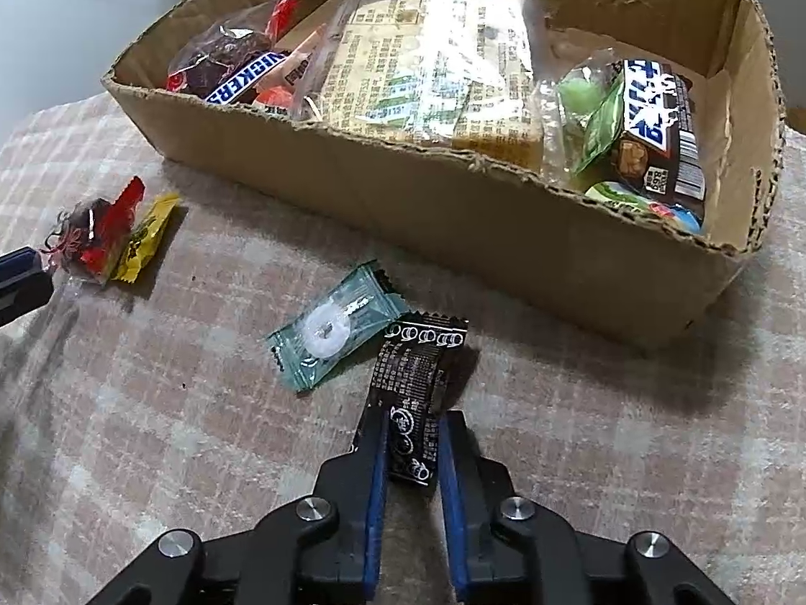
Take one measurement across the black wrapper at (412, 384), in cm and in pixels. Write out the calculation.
Physical size ~ 5.2 cm
Edges: (391, 477), (430, 313)
Size in the image = sqrt((430 - 391)**2 + (477 - 313)**2) = 169 px
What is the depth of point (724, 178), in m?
0.12
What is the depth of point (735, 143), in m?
0.11
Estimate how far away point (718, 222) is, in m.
0.11
